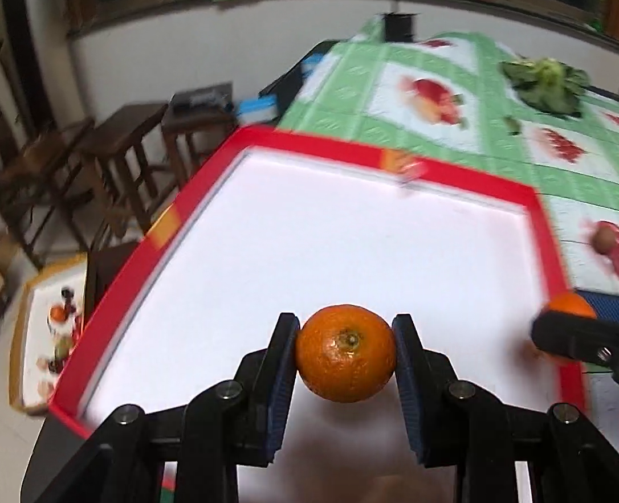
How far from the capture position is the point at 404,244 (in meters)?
0.232

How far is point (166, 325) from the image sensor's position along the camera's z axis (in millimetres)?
190

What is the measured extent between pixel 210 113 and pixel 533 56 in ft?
4.129

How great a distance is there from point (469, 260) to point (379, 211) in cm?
7.5

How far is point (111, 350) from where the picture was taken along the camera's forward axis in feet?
0.577

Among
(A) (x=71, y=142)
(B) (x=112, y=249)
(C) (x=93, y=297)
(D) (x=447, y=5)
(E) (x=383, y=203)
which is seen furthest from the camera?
(A) (x=71, y=142)

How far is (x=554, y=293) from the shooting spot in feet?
0.587

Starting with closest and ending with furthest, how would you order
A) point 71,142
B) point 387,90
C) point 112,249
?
point 387,90 < point 112,249 < point 71,142

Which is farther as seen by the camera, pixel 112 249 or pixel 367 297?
pixel 112 249

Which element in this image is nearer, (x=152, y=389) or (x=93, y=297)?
(x=152, y=389)

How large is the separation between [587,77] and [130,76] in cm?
180.3

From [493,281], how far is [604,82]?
1557 mm

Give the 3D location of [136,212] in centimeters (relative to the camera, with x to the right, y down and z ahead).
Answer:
(-64.0, -13.3, 117.9)

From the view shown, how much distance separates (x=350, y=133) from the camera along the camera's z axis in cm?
32.5

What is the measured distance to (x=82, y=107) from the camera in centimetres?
139.2

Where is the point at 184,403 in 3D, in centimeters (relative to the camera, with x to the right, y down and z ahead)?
(-6.5, 7.7, 16.0)

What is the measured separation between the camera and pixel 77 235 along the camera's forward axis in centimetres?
112.4

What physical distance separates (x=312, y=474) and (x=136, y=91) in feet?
6.003

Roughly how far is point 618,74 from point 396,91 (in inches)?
57.39

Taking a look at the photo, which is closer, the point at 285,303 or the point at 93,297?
the point at 285,303

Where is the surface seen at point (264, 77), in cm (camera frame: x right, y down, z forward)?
(-20.3, -72.8, 134.7)

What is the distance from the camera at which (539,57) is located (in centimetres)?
102.2

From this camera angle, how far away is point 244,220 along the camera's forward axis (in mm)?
246
